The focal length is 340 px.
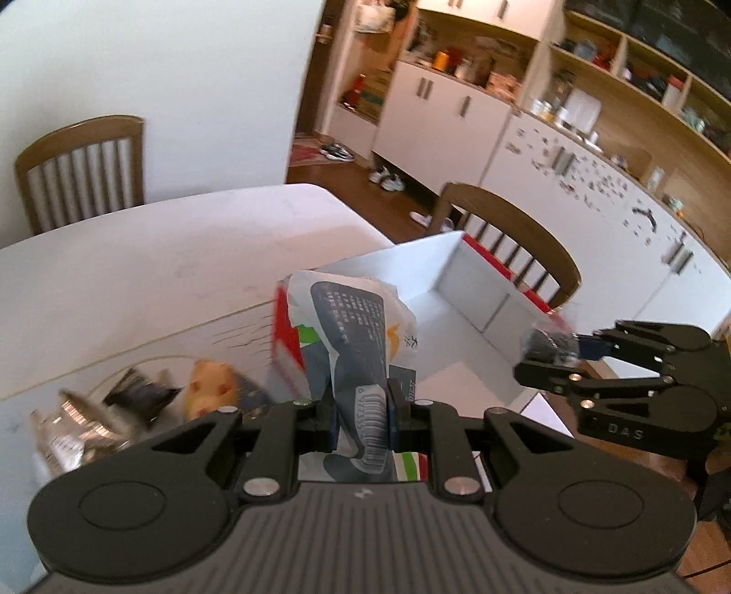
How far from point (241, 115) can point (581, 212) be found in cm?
169.2

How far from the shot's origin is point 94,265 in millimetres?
413

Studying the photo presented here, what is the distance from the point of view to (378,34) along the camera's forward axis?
2208mm

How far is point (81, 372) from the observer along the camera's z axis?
304 millimetres

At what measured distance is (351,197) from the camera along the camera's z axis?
225.5cm

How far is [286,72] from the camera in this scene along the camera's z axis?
1022mm

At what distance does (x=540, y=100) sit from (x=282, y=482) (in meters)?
2.304

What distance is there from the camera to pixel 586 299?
1.639 meters

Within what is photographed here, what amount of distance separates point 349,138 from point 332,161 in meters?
0.308

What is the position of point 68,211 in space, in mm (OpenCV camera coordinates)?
(-940, -319, 813)

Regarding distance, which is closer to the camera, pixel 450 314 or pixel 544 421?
pixel 544 421

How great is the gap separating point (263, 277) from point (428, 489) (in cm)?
45.2

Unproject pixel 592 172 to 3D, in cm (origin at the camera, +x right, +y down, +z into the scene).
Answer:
(123.8, -71.6, 141.6)

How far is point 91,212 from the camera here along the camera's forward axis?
889 mm

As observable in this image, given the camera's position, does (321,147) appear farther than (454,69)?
Yes

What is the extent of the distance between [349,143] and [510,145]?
1426 mm

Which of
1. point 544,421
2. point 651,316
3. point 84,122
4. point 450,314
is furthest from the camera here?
point 651,316

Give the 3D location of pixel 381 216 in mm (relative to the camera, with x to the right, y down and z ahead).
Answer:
(160, -590, 2181)

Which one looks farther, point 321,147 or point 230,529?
point 321,147

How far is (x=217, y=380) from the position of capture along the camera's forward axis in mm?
298

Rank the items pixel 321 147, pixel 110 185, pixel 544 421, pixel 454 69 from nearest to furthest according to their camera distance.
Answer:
pixel 544 421
pixel 110 185
pixel 454 69
pixel 321 147

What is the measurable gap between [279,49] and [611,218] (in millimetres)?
1715

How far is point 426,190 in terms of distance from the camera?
2391 millimetres
